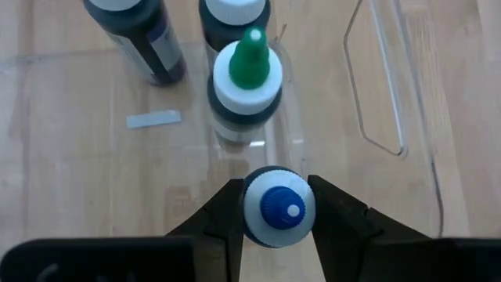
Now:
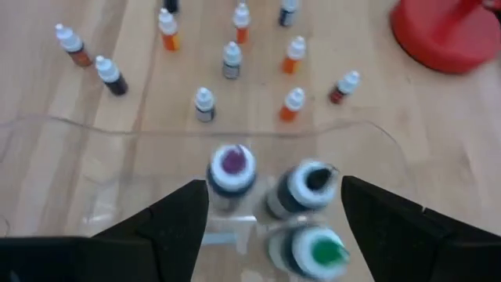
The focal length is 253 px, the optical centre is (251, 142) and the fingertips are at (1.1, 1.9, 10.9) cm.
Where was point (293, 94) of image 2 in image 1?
out of view
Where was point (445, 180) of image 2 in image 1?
[439, 34]
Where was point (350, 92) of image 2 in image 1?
out of view
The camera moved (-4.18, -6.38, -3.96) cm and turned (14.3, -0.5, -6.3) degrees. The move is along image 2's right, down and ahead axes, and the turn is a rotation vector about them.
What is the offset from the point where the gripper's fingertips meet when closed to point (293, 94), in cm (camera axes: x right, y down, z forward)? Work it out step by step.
Match in image 1: out of view, so can't triangulate
Depth by eye: about 24.8 cm
Right of the camera = (x - centre x) * depth / focal length = (293 - 251) * 24.8 / 253 = 4.1 cm
Down from the camera = (y - centre y) * depth / focal length = (94 - 142) * 24.8 / 253 = -4.7 cm
From the fingertips = (right, down, depth) - fingertips = (4.1, -4.7, 24.8) - (1.1, 1.9, 10.9) = (3.0, -6.6, 13.9) cm
Between the fingers? no
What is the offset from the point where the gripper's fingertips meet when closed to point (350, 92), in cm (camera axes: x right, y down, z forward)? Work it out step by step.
Match in image 1: out of view, so can't triangulate
Depth by eye: about 27.6 cm
Right of the camera = (x - centre x) * depth / focal length = (350 - 251) * 27.6 / 253 = 10.8 cm
Down from the camera = (y - centre y) * depth / focal length = (92 - 142) * 27.6 / 253 = -5.5 cm
From the fingertips = (right, down, depth) - fingertips = (10.8, -5.5, 27.6) - (1.1, 1.9, 10.9) = (9.7, -7.4, 16.7) cm
Between the fingers? no
